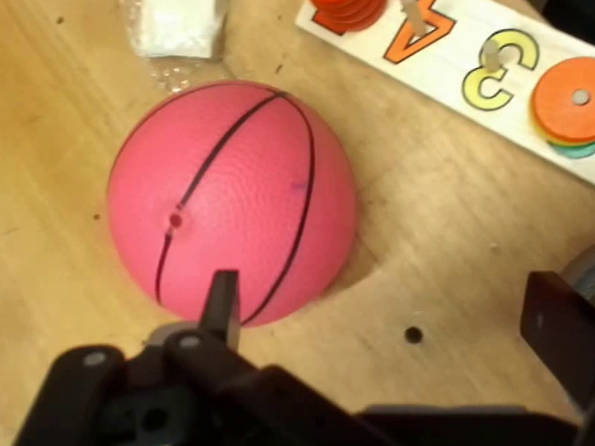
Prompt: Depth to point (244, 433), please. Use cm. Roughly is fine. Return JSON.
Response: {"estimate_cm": 9}

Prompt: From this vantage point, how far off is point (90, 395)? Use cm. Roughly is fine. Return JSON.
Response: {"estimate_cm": 9}

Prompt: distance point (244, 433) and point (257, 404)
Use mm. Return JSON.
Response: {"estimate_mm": 7}

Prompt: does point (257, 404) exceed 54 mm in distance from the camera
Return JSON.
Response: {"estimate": true}

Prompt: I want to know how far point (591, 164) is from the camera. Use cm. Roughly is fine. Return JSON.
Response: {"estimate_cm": 25}

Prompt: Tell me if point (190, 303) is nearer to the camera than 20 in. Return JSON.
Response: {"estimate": true}

